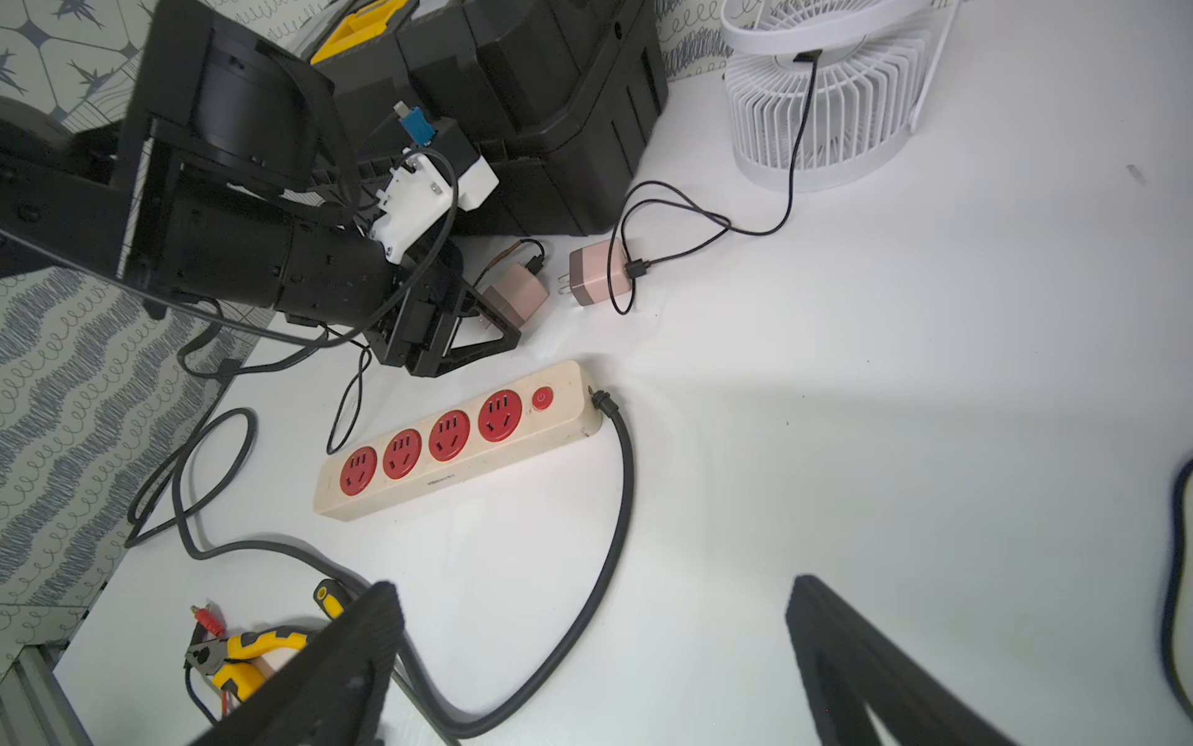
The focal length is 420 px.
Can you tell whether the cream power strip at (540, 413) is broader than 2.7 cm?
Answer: yep
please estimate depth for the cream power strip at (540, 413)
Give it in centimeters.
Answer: approx. 29.3 cm
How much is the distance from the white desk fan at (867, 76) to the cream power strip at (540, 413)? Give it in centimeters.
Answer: approx. 29.4 cm
